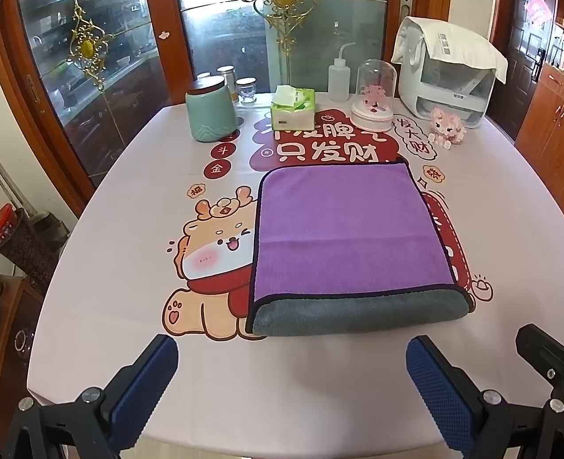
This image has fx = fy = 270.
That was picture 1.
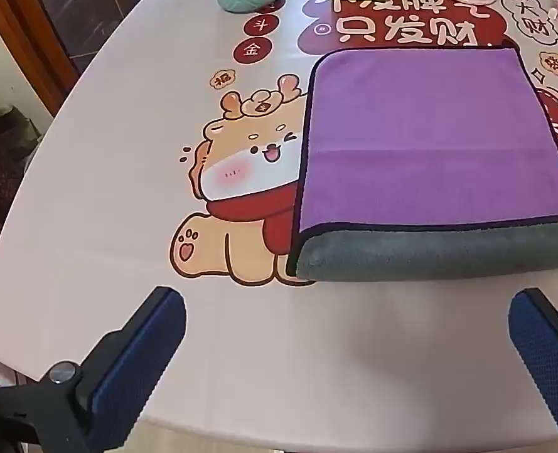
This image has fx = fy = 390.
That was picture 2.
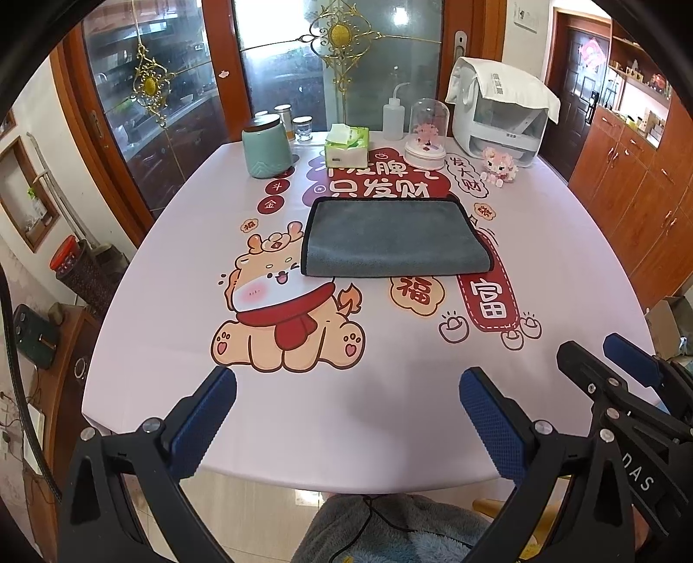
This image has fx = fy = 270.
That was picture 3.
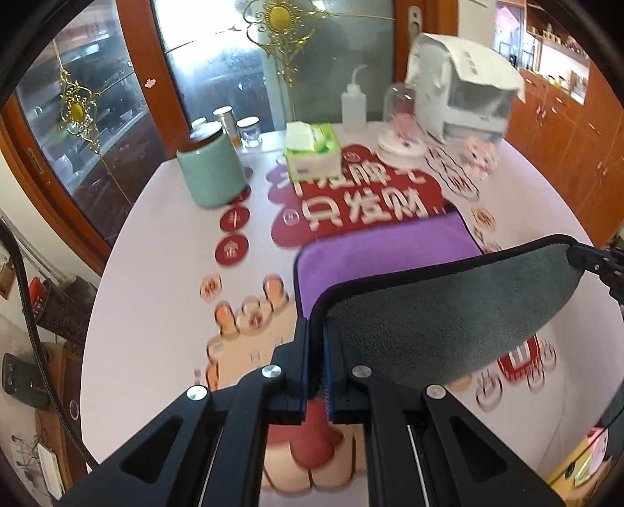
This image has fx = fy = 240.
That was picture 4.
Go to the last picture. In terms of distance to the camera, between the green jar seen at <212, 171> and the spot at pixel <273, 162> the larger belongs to the spot at pixel <273, 162>.
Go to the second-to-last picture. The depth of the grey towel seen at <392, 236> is 42.6 cm.
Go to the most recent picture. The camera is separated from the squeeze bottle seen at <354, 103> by 48.0 cm.
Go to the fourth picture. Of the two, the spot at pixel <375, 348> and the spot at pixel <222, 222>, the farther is the spot at pixel <222, 222>.
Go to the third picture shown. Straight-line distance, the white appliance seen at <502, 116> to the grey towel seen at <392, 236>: 53.1 cm.
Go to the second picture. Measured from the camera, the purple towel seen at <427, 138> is 38.1 cm away.
